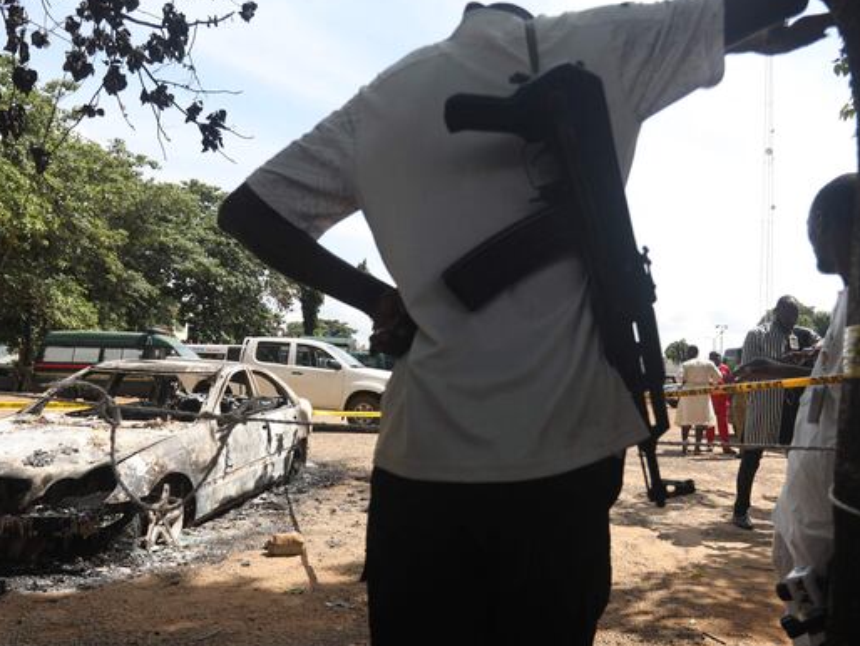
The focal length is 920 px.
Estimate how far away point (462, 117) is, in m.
1.487
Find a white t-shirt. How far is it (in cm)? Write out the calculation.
Pixel: (472, 194)
Edge pixels: (449, 479), (522, 20)
Size in the image = √((522 - 449)² + (479 - 20)²) = 465 px
Physical size ≈ 79.2 cm
Distance from the camera = focal length × physical size / size in the image = 920 × 79.2 / 465 = 156.7 cm
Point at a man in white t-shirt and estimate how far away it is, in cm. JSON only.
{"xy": [813, 424], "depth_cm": 247.7}
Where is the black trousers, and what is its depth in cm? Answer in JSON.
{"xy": [487, 618], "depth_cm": 158.3}
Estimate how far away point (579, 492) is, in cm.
153.9
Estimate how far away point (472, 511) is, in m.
1.515
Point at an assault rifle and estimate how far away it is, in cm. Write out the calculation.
Pixel: (576, 231)
Edge pixels: (519, 87), (673, 496)
Size in the image = √((673 - 519)² + (496 - 87)²) = 437 px
Physical size ≈ 73.1 cm
Distance from the camera = focal length × physical size / size in the image = 920 × 73.1 / 437 = 153.9 cm
